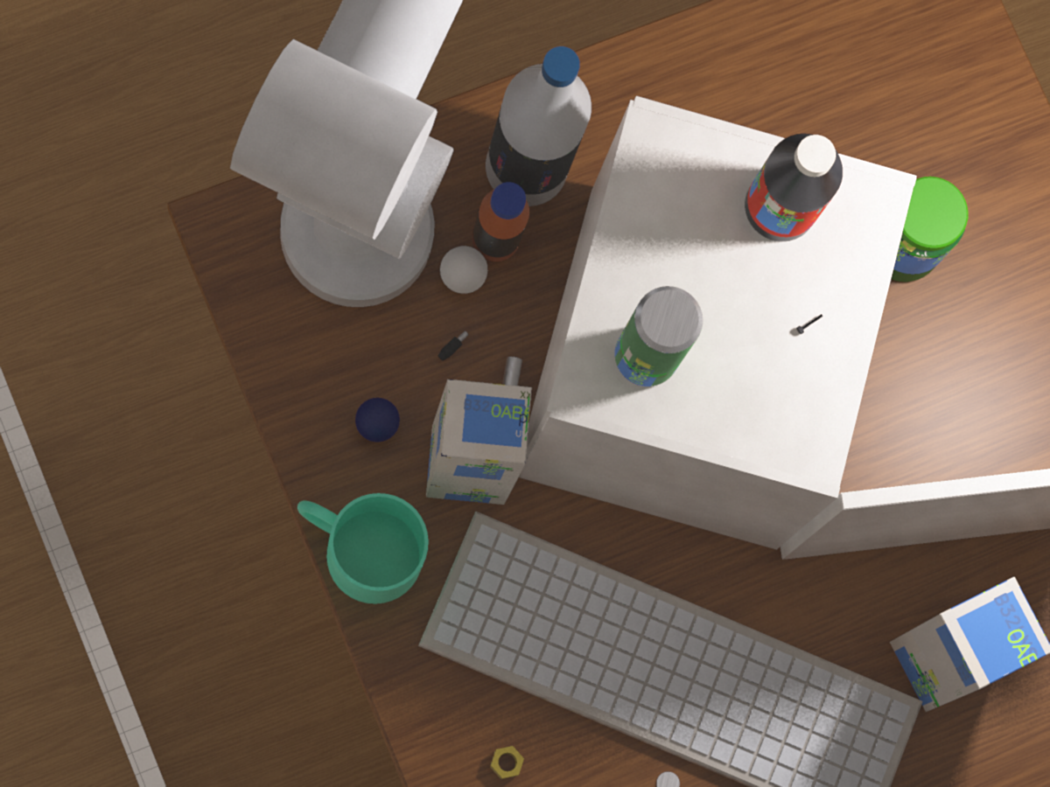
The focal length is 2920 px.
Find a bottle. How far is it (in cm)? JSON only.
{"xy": [540, 127], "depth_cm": 247.3}
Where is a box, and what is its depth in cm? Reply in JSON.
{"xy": [971, 645], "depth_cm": 243.2}
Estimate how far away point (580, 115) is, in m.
2.484
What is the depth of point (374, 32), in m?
2.122
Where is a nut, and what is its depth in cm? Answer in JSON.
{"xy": [516, 757], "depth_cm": 255.8}
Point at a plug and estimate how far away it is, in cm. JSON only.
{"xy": [451, 346], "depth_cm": 263.1}
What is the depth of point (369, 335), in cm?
263.7
